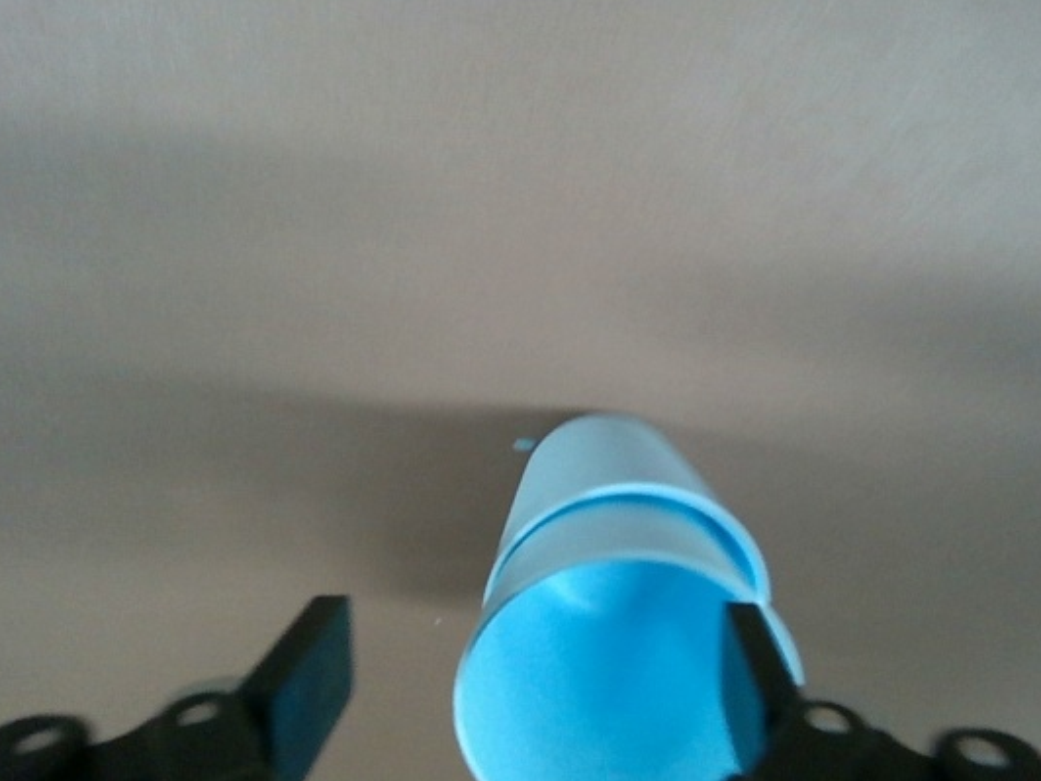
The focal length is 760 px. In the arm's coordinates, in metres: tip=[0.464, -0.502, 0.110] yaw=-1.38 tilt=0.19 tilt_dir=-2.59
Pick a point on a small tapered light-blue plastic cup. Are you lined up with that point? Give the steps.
Small tapered light-blue plastic cup: at (605, 662)
Going straight down, the gripper lands at: (533, 471)
Error right in the picture: about 0.020 m
Error up in the picture: about -0.039 m
Picture right, in the arm's axes = (cos(yaw), sin(yaw)) = (cos(-1.38), sin(-1.38)) = (0.190, -0.982)
Picture up, in the arm's axes = (-sin(yaw), cos(yaw)) = (0.982, 0.190)
Move = error right * picture right + error up * picture up = 0.020 * (0.190, -0.982) + (-0.039) * (0.982, 0.190) = (-0.034, -0.027) m
Goal = tip + move = (0.464, -0.502) + (-0.034, -0.027) = (0.430, -0.529) m
Length of the move = sqrt((-0.034)^2 + (-0.027)^2) = 0.043 m
Lined up (within 0.02 m)? 0.043 >= 0.02, so no
